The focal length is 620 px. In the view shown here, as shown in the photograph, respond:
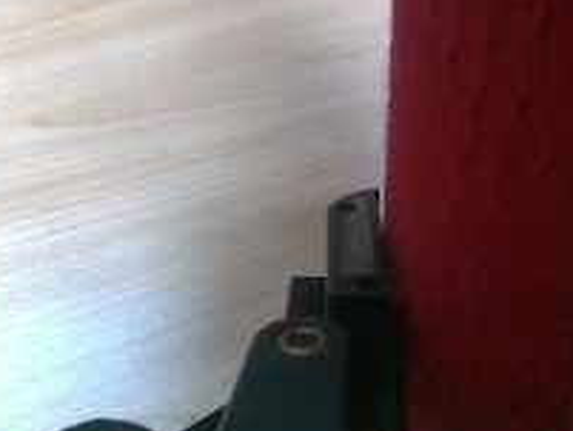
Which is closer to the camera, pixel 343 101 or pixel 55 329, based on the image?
pixel 55 329

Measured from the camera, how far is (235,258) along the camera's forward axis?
7.02 inches

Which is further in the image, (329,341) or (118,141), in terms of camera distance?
(118,141)

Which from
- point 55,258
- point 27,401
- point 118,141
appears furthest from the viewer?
point 118,141

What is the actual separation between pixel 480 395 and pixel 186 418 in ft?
0.333

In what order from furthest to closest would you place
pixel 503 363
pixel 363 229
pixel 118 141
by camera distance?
1. pixel 118 141
2. pixel 363 229
3. pixel 503 363

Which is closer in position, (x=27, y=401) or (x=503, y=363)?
(x=503, y=363)

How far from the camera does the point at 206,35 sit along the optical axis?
0.737 ft

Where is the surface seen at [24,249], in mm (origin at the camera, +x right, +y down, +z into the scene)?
(-71, 9, 175)

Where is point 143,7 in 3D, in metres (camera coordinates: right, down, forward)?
(-0.051, -0.075, 0.230)

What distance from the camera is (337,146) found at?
20.3cm

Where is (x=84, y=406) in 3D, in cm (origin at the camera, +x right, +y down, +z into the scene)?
(-4.9, 4.7, 15.4)

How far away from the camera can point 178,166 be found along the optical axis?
0.634 ft

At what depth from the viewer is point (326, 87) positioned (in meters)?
0.216

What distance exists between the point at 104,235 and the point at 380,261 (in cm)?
10.7

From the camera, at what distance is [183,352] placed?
0.163m

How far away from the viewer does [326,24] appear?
23.3 cm

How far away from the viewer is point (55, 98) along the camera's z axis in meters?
0.204

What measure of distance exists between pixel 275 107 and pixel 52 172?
0.237 ft

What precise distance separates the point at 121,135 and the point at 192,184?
0.029 metres

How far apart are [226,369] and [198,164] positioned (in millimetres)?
66

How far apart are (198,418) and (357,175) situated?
88mm

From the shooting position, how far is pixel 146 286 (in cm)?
17.2
